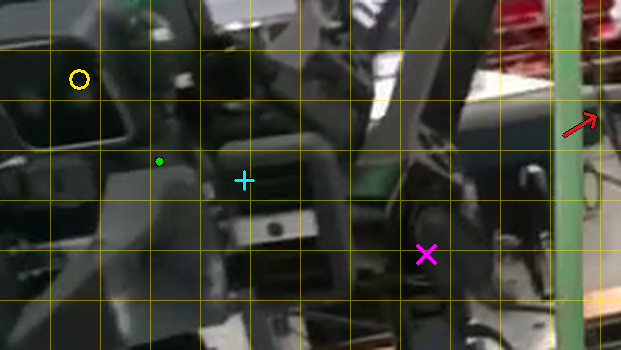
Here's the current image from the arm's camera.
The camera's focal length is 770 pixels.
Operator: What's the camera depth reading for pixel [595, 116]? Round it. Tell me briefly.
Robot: Pixel [595, 116] is at a depth of 91 centimeters.
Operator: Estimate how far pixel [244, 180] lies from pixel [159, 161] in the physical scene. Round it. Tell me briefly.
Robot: The straight-line distance between pixel [159, 161] and pixel [244, 180] is 4 centimeters.
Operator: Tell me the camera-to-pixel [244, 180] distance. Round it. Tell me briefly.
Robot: Pixel [244, 180] lies at roughly 29 centimeters from the camera.
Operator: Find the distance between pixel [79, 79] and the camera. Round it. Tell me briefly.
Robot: Pixel [79, 79] appears at a camera distance of 30 centimeters.
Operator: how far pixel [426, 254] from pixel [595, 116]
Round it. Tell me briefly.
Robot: The Euclidean distance from pixel [426, 254] to pixel [595, 116] measures 56 centimeters.
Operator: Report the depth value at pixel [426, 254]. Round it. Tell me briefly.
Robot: The estimated depth of pixel [426, 254] from the camera is 44 centimeters.
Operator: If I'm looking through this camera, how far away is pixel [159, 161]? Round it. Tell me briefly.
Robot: From where the picture was taken, pixel [159, 161] is about 31 centimeters away.
